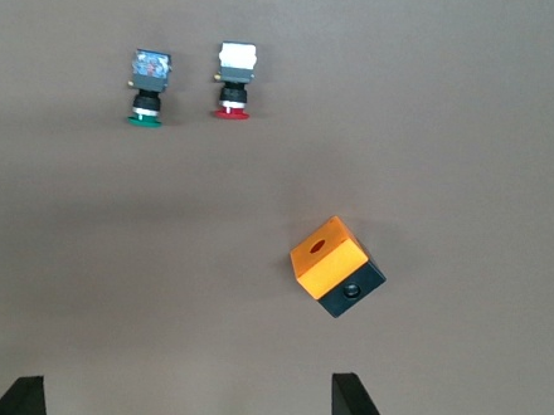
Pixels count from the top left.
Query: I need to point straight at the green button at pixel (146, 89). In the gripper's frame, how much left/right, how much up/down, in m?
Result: left: 0.063 metres and up: 0.140 metres
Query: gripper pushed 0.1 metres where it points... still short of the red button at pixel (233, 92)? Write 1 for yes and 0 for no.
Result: 1
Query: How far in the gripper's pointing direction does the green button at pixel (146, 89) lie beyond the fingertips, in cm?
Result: 36.6 centimetres
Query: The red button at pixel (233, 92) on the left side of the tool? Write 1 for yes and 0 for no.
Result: 0
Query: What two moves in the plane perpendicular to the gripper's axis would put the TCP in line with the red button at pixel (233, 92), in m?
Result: right: 0.028 metres and up: 0.137 metres
